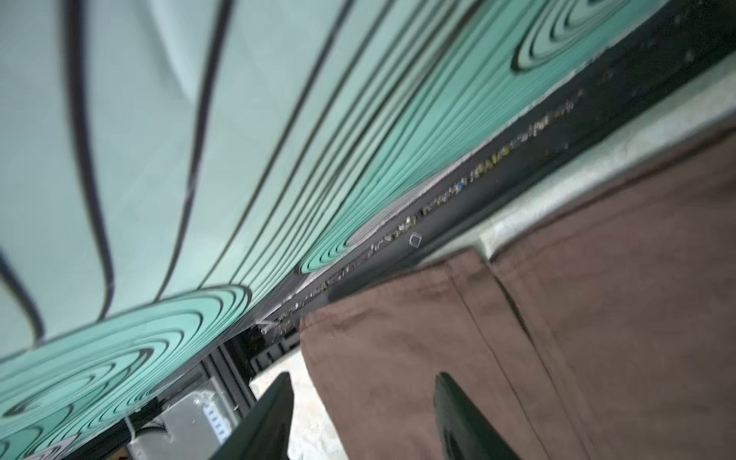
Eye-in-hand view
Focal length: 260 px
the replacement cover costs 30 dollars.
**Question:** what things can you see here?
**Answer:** patterned green surface, brown fabric, dark strip, gripper fingers, whitish object

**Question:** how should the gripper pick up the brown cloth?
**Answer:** pinch a loose edge gently

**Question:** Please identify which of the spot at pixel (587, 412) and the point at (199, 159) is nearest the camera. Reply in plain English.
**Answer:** the point at (199, 159)

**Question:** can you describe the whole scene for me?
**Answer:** a pale green surface with dark curving lines and ring patterns fills the upper left. a dark strip with small colourful specks runs diagonally beside it, and brown fabric with a seam lies at the lower right. two black gripper fingers poke in from the bottom edge.

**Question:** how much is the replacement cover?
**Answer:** the replacement cover costs 30 dollars.

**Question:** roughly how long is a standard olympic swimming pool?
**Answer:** an olympic swimming pool is 50 metres long.

